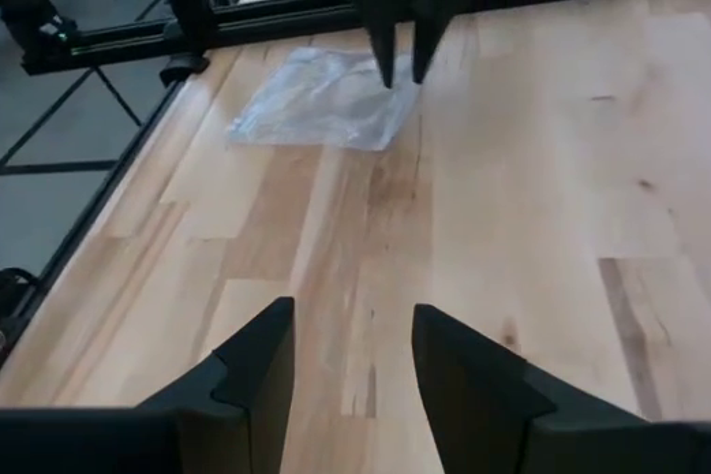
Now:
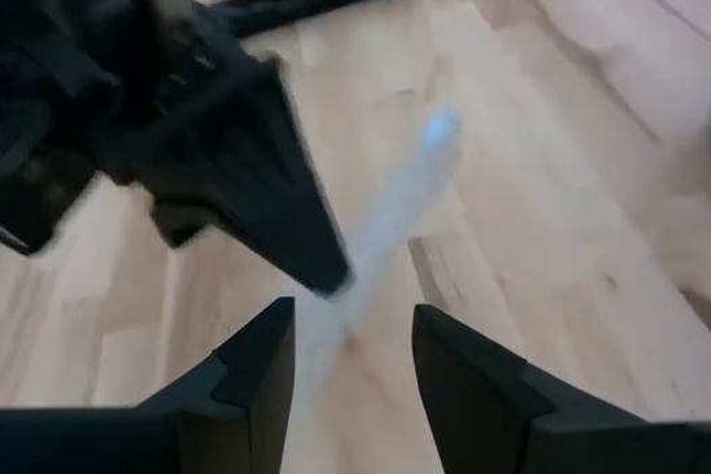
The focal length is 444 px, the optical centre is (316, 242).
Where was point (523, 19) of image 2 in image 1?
out of view
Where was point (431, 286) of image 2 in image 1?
[629, 319]
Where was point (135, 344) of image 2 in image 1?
[258, 297]
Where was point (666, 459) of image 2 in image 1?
on the gripper
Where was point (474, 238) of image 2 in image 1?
[691, 274]
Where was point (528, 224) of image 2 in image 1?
out of view
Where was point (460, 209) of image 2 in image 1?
[672, 237]
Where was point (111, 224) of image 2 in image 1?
[249, 173]
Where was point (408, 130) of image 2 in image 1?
[606, 139]
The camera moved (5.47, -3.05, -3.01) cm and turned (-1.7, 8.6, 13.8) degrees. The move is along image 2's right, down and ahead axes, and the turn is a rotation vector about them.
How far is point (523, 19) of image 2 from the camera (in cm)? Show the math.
Match in image 1: out of view, so can't triangulate
Depth by eye ≈ 39.8 cm
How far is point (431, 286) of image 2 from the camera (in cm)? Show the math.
Match in image 1: (629, 319)
Lens distortion: small
Corrected for the turn = (629, 319) rotated by (1.7, -8.6, -13.8) degrees = (545, 237)
Disparity in x = 545 - 431 = 114 px
Pixels from centre = 545 - 316 = 229 px
Depth = (focal length × move right - pixels from centre × move ahead) / disparity = (444 × 5.47 - 229 × (-3.01)) / 114 = (2428.68 - (-689.29)) / 114 = 3117.97 / 114 = 27.4 cm
